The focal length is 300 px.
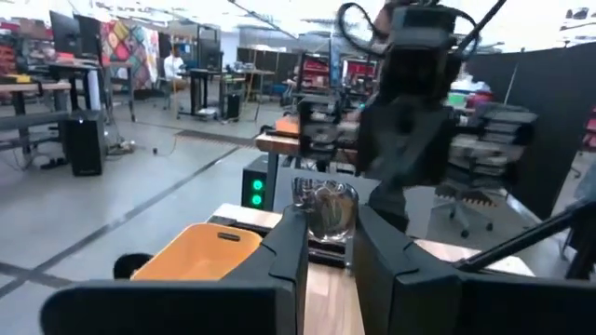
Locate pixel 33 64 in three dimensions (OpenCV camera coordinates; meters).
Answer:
(-2.789, -1.105, 3.131)

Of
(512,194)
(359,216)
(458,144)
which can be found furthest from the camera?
(512,194)

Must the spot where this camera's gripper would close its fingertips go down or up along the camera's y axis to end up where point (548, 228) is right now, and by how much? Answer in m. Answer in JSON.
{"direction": "down", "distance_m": 0.083}

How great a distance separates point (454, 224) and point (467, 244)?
330 mm

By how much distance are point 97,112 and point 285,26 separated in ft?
10.876

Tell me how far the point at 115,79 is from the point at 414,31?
6.110 meters

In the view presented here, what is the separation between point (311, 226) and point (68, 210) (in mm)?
2831

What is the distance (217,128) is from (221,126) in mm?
239

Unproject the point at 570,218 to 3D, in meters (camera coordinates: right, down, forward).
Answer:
(0.460, 0.082, 0.507)

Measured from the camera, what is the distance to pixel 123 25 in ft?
17.001

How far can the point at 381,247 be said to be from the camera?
0.238ft

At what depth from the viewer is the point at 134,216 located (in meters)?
2.310

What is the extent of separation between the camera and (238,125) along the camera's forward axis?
18.007 feet

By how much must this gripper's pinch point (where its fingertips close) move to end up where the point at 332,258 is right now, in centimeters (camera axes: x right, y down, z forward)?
(5.8, 16.4, 51.6)

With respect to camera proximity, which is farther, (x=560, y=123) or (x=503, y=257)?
(x=560, y=123)

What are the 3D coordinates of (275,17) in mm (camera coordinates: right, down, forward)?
(-421, -2603, 5113)

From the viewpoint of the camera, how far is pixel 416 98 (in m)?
0.253

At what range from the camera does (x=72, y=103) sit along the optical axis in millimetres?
3414

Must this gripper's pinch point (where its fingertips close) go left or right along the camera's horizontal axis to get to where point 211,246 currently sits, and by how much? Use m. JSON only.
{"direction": "left", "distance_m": 0.178}

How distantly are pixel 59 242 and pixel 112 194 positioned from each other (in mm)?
760

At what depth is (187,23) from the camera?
5.407 meters

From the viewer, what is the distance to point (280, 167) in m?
1.621

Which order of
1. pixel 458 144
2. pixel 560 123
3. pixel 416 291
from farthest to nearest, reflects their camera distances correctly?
pixel 560 123
pixel 458 144
pixel 416 291

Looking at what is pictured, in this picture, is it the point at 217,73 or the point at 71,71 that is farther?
the point at 217,73

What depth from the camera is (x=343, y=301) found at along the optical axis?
52.8 cm

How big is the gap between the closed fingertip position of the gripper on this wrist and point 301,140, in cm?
18.3
